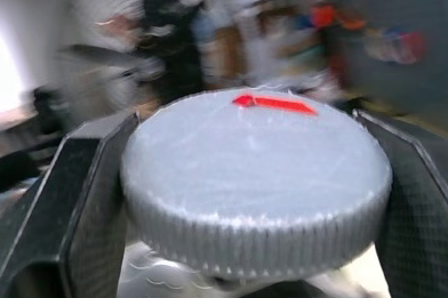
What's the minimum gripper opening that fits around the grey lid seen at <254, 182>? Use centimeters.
4.5
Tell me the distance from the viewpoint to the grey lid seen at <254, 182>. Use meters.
0.076
